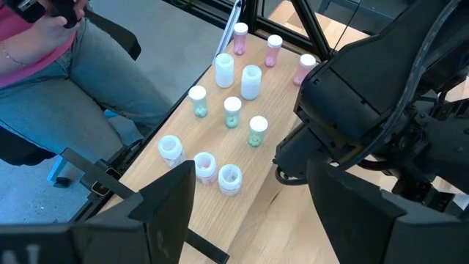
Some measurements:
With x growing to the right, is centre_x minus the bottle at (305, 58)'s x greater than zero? no
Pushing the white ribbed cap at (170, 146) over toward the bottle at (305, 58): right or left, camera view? right
